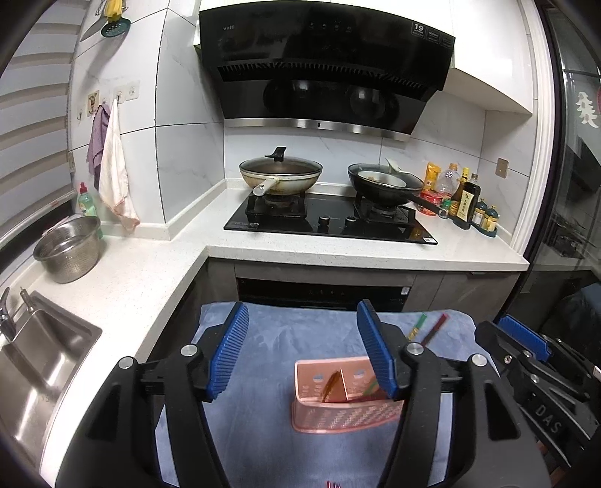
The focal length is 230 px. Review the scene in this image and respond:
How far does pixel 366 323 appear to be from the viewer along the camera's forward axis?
0.336ft

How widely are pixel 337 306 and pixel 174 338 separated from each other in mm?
530

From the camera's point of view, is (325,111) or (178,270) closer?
(178,270)

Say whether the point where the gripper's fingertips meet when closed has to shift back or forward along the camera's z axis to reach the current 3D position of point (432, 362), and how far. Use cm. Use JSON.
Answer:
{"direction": "back", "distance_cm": 6.5}

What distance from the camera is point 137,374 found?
0.196 ft

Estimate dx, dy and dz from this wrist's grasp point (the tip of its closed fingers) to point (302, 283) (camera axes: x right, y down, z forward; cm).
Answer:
(0.4, 9.2, 59.3)

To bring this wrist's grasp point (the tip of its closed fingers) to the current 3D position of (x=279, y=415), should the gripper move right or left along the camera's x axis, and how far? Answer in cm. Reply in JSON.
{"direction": "left", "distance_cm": 3.6}

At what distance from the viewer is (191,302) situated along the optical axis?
0.59 metres

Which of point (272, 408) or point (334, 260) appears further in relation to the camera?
point (334, 260)

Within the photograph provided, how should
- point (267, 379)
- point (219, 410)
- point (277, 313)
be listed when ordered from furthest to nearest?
point (277, 313)
point (267, 379)
point (219, 410)

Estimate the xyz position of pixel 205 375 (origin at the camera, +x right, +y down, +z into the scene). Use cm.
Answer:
(-3.4, 4.7, 6.7)

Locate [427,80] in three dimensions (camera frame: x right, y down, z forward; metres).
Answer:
(0.455, -0.590, 0.584)

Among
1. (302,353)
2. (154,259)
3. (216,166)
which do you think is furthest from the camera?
(216,166)

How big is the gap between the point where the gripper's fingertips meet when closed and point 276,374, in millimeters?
323

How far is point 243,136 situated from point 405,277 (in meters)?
0.96

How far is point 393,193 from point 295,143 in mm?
551

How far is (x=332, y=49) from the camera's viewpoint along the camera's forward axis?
0.56 metres

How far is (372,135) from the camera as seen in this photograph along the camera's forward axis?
101.2 centimetres

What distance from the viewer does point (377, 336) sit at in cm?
8.8

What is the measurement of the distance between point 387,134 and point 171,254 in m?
1.02

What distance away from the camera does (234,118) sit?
0.93m

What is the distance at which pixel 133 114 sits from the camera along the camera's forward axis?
457 mm

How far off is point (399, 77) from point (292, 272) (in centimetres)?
78.0

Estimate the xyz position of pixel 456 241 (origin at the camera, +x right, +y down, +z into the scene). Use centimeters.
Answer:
(63.0, -0.9, 78.1)

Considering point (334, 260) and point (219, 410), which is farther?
point (334, 260)

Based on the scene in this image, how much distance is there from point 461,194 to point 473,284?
462 millimetres

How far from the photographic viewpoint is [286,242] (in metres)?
0.69
